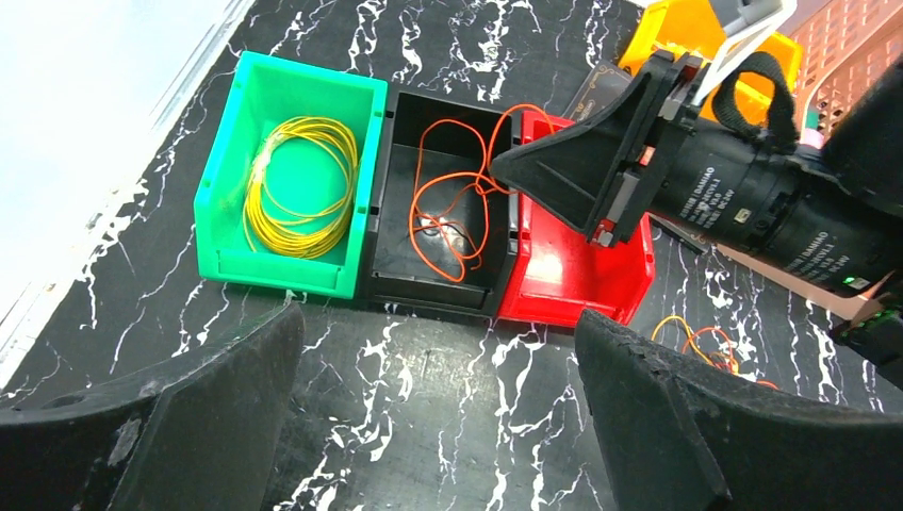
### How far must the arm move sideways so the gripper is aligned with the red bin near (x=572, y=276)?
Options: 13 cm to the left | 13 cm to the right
13 cm to the right

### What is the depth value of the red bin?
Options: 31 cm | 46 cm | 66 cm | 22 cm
46 cm

